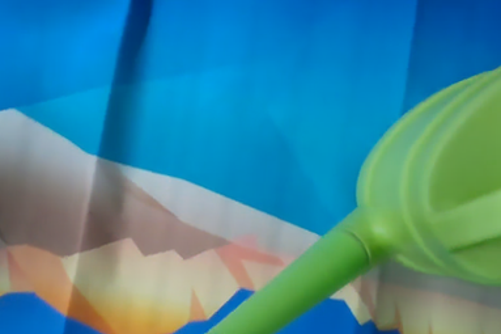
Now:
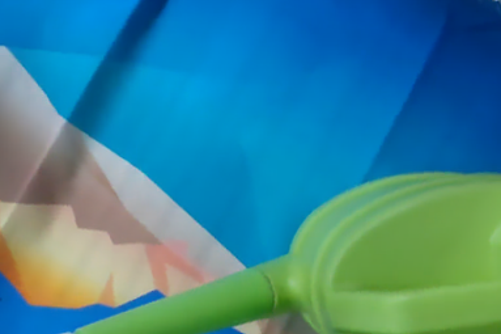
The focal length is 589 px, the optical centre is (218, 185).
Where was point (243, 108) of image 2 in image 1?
[262, 83]
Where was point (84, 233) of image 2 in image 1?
[152, 259]
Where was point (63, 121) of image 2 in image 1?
[94, 158]
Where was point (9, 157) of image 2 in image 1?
[55, 212]
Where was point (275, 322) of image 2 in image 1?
[369, 278]
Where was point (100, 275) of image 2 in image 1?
[182, 294]
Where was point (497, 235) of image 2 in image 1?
out of view
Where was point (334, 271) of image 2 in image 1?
[429, 194]
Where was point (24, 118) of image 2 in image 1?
[55, 170]
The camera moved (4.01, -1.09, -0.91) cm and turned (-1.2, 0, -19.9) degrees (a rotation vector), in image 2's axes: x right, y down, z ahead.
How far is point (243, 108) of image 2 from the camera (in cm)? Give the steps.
Match in image 1: (262, 83)
Lens distortion: small
With the camera's turn undone = (262, 83) rotated by (1.2, 0, 19.9) degrees = (296, 92)
Disparity in x = 296 - 243 = 53 px
Pixels from centre = 296 - 218 = 78 px
Depth = (focal length * move right - pixels from centre * move ahead) / disparity = (589 * 4.01 - 78 * (-0.91)) / 53 = (2361.89 - (-70.98)) / 53 = 2432.87 / 53 = 45.9 cm
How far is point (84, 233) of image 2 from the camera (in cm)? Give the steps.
Match in image 1: (152, 259)
Lens distortion: small
With the camera's turn undone = (152, 259) rotated by (1.2, 0, 19.9) degrees = (133, 220)
Disparity in x = 133 - 84 = 49 px
Pixels from centre = 133 - 218 = -85 px
Depth = (focal length * move right - pixels from centre * move ahead) / disparity = (589 * 4.01 - (-85) * (-0.91)) / 49 = (2361.89 - 77.35) / 49 = 2284.54 / 49 = 46.6 cm
